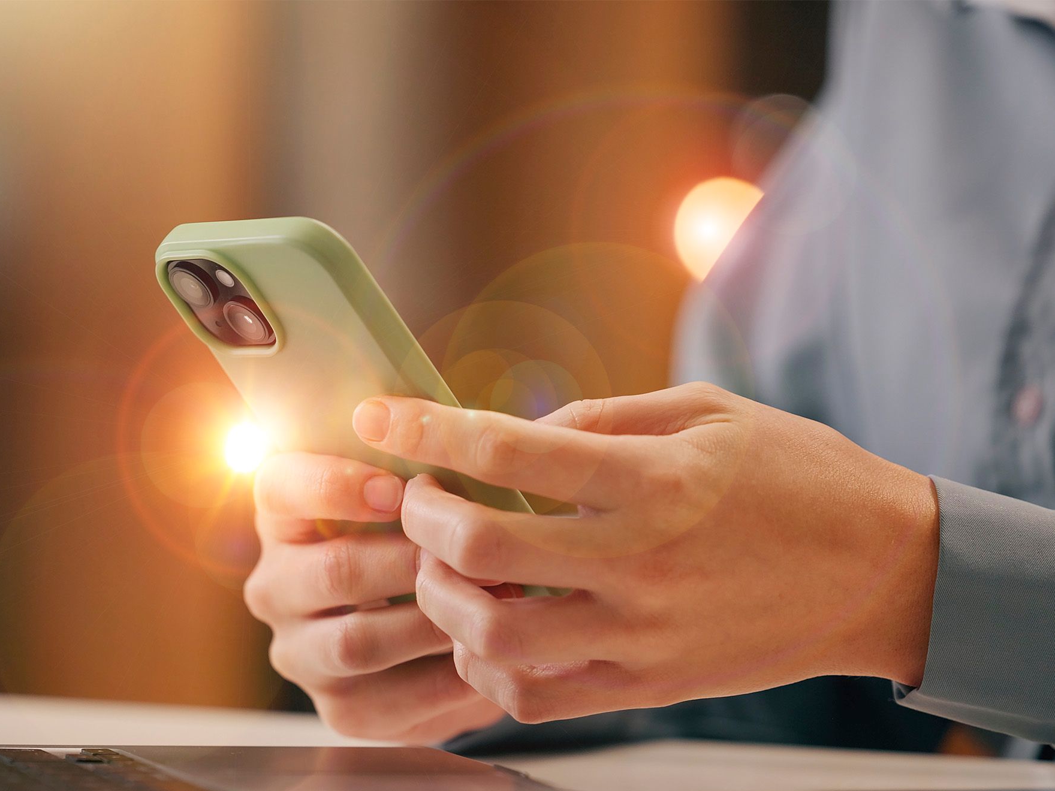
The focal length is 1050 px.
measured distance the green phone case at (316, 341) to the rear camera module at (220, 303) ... 0.032 m.
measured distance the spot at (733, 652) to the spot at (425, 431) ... 0.104 m.
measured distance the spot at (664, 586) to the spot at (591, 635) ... 0.023 m.
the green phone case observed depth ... 0.293 m.
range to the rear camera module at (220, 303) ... 0.302 m.
